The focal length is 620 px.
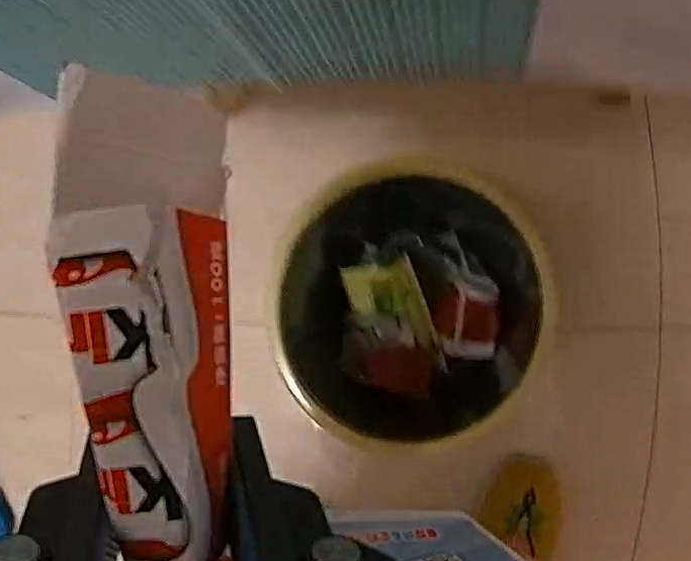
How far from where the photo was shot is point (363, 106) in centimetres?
74.2

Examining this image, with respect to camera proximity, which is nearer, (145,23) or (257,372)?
(145,23)

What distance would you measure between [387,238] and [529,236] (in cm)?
19.5

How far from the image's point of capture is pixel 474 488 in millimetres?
701

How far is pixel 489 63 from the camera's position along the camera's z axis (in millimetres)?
219

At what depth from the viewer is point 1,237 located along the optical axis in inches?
32.81

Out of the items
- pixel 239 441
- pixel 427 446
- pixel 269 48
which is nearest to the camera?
pixel 239 441

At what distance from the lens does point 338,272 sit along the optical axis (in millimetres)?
624

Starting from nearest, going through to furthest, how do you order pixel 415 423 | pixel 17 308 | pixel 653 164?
pixel 415 423, pixel 653 164, pixel 17 308

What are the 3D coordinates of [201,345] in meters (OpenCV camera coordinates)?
(-0.022, 0.010, 0.092)

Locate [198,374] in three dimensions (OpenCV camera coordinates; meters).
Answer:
(-0.022, 0.014, 0.091)

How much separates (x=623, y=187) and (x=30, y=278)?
81.5 centimetres

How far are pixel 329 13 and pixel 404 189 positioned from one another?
1.175 ft

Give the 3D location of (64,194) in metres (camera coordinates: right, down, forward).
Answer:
(-0.037, -0.012, 0.076)

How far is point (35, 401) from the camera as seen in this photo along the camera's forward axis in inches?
31.93

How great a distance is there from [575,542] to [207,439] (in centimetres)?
72.4

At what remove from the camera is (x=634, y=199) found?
0.68 meters

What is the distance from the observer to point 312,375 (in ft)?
1.77

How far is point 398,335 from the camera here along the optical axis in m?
0.62

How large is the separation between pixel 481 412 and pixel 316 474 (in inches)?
11.76

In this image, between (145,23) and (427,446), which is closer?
(145,23)

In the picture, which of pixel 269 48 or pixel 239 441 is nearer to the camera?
pixel 239 441

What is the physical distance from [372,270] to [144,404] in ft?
1.78
